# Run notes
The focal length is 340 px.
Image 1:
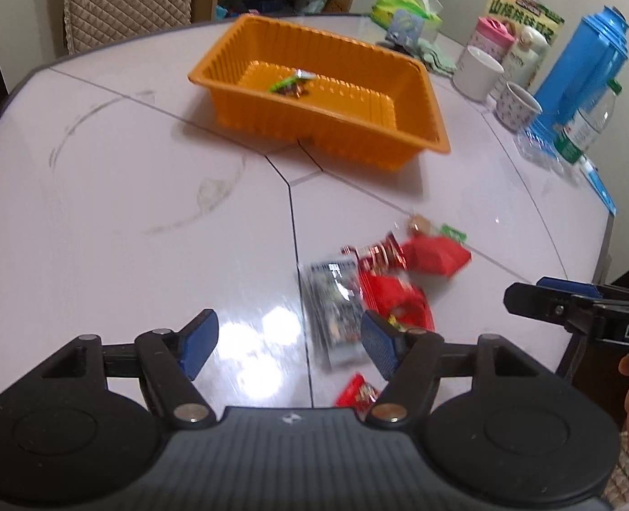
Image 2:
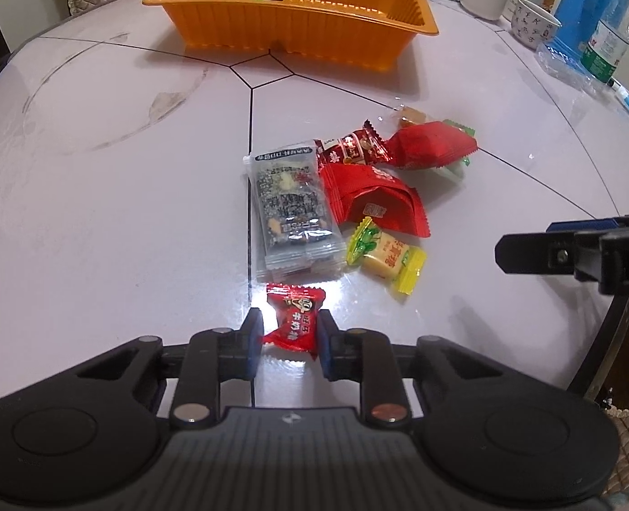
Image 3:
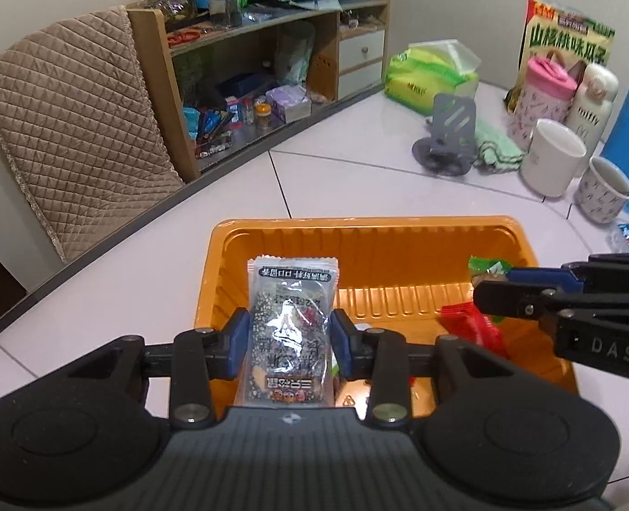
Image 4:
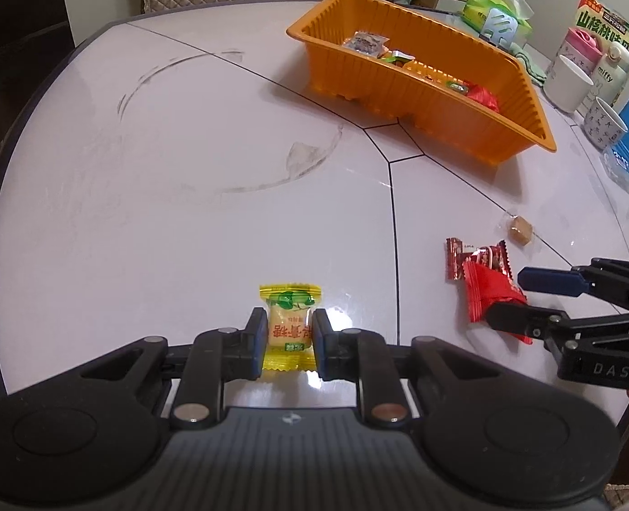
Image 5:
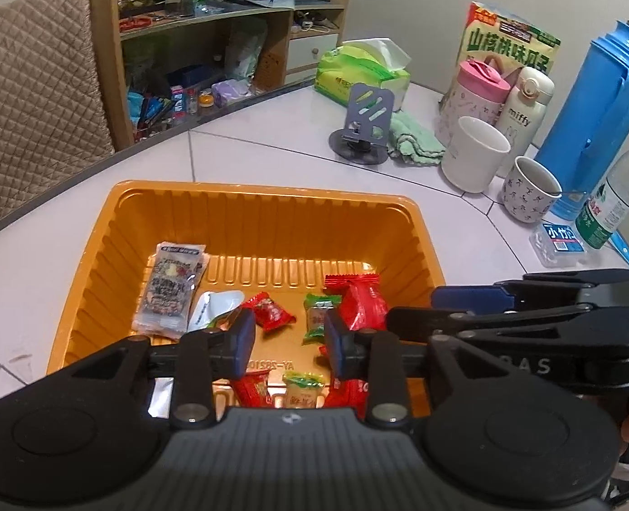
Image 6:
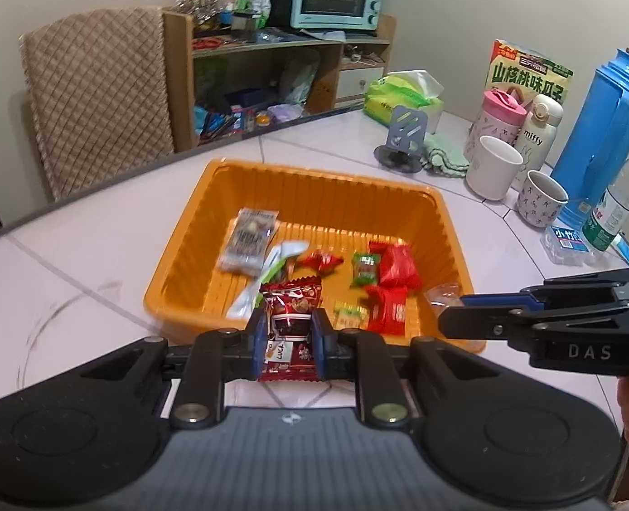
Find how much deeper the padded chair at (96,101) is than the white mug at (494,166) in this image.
11.0 inches
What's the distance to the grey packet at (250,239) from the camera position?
13.5 inches
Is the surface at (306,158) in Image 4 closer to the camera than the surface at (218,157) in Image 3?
yes
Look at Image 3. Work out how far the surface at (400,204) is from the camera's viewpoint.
15.0 inches
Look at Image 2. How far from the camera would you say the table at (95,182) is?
8.0 inches
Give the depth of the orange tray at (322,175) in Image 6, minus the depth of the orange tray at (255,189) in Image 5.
3.7 inches
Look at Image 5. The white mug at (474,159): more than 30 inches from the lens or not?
no
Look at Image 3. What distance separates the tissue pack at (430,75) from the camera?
17.8 inches
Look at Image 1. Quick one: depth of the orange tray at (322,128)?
12.9 inches
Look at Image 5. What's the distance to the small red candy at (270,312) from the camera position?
10.3 inches
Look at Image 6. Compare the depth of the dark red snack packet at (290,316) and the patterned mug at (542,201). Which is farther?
the patterned mug
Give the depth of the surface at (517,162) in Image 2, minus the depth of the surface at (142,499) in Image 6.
8.8 inches
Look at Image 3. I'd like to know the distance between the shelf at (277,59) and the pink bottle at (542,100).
38.9 inches
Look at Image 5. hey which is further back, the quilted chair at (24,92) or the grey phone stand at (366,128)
the quilted chair
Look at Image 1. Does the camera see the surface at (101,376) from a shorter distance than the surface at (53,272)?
yes
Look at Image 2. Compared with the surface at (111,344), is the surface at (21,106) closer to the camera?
no
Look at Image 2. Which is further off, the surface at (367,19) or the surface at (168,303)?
the surface at (367,19)
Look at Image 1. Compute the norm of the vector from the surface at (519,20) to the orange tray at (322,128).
26.0 inches
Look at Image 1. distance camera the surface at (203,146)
12.7 inches
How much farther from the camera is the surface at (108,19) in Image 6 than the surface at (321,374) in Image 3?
18.9 inches
